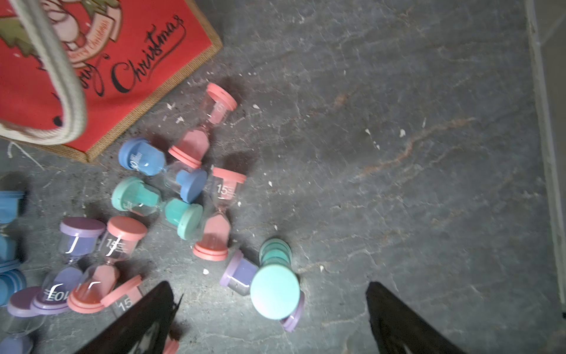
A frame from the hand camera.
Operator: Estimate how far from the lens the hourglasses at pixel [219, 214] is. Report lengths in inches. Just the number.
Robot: 10.3
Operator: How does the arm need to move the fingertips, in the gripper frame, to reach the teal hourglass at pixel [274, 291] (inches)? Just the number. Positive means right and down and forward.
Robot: 0.0, 2.9, 2.0
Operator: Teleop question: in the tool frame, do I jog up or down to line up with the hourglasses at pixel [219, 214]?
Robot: down
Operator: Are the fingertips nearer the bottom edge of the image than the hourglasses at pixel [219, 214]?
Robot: yes
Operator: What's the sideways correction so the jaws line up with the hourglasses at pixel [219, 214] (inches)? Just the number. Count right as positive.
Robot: -2.9
